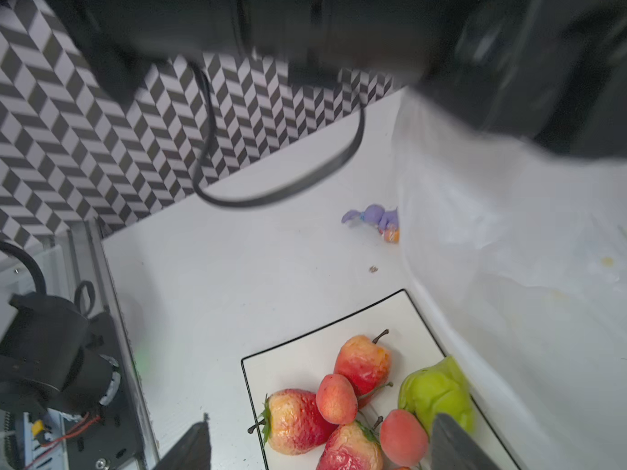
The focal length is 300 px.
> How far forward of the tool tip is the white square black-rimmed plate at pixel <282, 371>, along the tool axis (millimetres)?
198
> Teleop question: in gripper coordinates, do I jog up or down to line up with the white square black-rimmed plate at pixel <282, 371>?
down
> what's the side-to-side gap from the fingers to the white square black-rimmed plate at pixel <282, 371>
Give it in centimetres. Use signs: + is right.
-1.3
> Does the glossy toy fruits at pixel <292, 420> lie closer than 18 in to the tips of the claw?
yes
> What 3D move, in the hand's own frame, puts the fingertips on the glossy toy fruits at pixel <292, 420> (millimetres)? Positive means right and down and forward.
(-2, 160, 123)
